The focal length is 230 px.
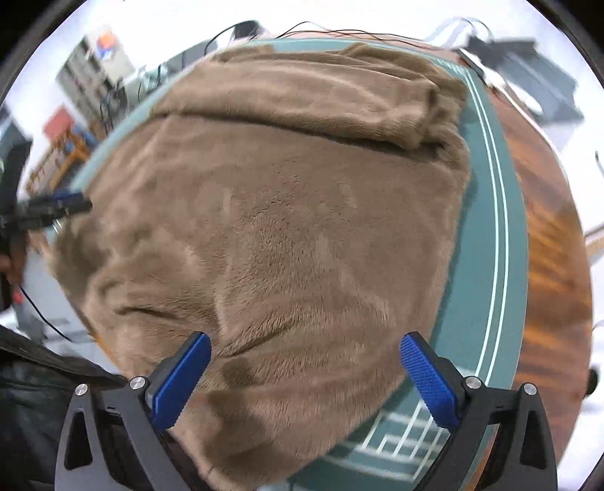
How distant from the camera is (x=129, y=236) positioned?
163mm

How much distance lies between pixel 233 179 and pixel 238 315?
0.111 metres

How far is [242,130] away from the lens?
0.201m

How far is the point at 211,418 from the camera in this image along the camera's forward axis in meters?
0.102

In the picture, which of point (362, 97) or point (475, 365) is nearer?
point (475, 365)

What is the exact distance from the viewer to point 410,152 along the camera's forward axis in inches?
6.78

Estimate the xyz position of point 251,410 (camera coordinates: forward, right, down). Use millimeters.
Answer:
(106, -29, 78)

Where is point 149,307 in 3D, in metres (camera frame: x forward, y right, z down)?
(0.135, -0.109, 0.029)

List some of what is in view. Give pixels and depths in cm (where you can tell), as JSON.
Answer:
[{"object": "green mat", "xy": [487, 264], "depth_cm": 14.0}, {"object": "wooden table", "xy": [555, 264]}]

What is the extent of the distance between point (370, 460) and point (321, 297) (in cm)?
11.2

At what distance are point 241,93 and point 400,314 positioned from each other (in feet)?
0.882

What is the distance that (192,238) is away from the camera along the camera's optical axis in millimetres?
156

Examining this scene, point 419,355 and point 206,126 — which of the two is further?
point 206,126

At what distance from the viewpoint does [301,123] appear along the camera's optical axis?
0.614 ft

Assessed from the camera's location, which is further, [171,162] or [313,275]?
[171,162]

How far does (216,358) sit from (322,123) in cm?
20.1

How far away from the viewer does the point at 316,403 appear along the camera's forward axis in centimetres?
10.7

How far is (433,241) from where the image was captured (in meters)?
0.143
